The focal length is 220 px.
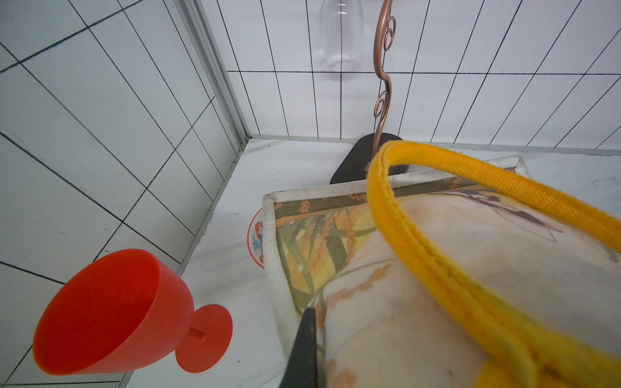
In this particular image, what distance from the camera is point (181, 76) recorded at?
1.221ft

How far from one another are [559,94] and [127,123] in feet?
2.30

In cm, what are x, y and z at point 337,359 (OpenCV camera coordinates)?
(0.5, 4.9, 7.0)

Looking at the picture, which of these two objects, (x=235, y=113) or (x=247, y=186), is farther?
(x=235, y=113)

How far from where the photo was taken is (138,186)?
1.017ft

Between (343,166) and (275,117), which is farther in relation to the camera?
(275,117)

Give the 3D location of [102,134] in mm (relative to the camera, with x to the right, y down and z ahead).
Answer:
(-265, -68, 262)

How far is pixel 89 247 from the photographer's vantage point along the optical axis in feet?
0.83

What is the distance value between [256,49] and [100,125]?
0.896 feet

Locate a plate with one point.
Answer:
(257, 235)

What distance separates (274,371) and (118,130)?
346mm

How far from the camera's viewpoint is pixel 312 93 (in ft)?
1.50

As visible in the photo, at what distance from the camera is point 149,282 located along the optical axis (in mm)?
216

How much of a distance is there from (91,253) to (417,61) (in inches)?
21.40

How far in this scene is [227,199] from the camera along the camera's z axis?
0.42 meters

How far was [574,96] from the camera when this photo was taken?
1.282 feet

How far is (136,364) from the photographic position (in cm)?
16.5

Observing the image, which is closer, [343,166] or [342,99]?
[343,166]
